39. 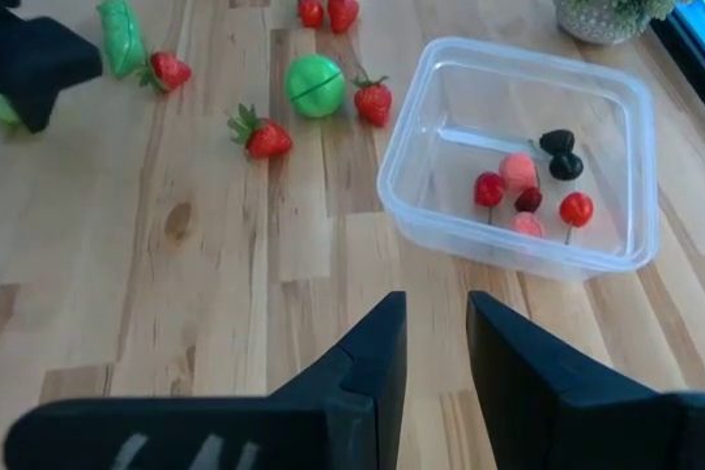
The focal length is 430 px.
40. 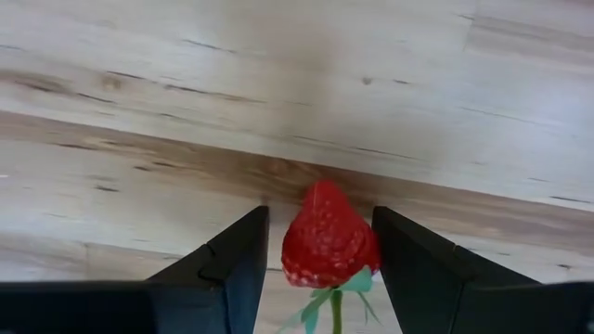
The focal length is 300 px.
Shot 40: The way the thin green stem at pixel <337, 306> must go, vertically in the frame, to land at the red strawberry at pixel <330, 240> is up.
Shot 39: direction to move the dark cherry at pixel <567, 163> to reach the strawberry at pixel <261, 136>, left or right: left
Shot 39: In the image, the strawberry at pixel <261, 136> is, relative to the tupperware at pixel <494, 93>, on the left.
